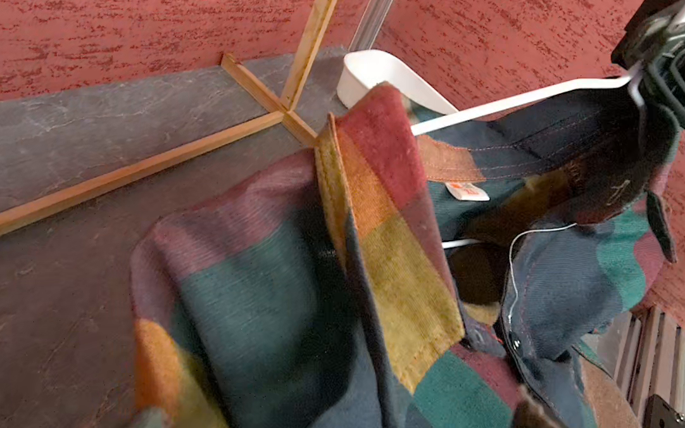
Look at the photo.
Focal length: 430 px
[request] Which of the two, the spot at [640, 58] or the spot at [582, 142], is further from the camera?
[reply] spot at [582, 142]
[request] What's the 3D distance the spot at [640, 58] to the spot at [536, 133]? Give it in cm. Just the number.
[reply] 6.1
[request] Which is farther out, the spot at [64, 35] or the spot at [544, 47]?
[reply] spot at [544, 47]
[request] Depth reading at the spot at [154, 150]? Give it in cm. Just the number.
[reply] 50.7
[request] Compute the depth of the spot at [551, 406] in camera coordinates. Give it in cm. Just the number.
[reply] 21.4
